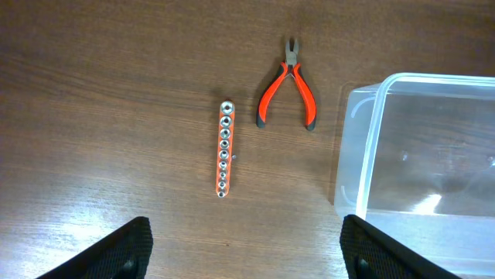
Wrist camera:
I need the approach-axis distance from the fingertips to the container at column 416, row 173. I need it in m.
0.209 m
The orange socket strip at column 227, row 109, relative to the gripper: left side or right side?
left
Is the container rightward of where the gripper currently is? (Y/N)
Y
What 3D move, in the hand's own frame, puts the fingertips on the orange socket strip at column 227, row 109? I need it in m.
left by 0.024 m, then down by 0.027 m, then forward by 0.214 m
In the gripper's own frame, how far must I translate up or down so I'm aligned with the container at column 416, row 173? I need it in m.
down by 0.115 m
